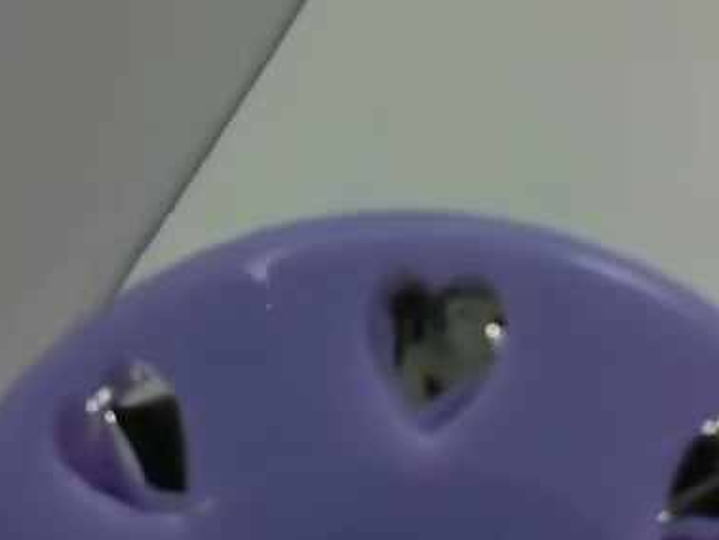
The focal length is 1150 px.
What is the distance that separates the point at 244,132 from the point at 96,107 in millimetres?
55

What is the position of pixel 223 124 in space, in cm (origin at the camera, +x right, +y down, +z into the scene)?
(-5.2, -5.5, 44.0)

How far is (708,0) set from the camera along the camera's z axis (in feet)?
1.324

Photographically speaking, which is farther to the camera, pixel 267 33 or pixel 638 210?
pixel 267 33

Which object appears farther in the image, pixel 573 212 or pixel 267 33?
pixel 267 33

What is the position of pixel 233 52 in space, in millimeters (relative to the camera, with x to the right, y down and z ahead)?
(-47, -82, 435)

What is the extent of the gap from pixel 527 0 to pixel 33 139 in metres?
0.183

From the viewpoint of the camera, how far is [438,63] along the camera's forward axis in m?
0.410

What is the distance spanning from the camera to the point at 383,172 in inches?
15.09

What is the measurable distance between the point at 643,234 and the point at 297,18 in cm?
16.7

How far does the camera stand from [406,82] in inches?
16.04

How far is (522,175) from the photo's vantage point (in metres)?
0.372

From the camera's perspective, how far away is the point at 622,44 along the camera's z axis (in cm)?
39.9

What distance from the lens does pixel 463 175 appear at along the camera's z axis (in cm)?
37.6

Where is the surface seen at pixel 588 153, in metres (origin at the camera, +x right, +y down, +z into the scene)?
(0.074, -0.038, 0.372)

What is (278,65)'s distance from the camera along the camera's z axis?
42.4cm

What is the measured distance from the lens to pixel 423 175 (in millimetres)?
380

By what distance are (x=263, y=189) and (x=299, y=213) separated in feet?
0.058

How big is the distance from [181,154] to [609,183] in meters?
0.155

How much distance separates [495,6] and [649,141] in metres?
0.088

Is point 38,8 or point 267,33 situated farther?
point 267,33
